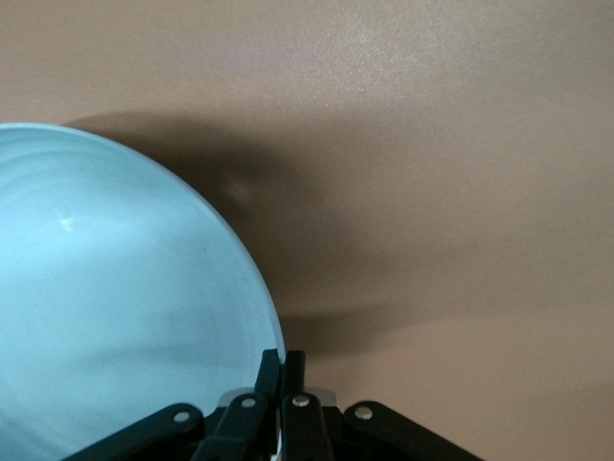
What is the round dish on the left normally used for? It is normally used for holding or serving food.
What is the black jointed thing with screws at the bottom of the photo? A robot gripper
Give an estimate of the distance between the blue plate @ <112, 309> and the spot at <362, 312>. 12.8 cm
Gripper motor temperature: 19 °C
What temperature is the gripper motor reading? The gripper motor is reading 19 °C.
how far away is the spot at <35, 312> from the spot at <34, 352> 2.4 cm
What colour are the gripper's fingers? Black
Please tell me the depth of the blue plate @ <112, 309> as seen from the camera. 19.4 cm
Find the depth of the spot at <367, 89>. 16.1 cm
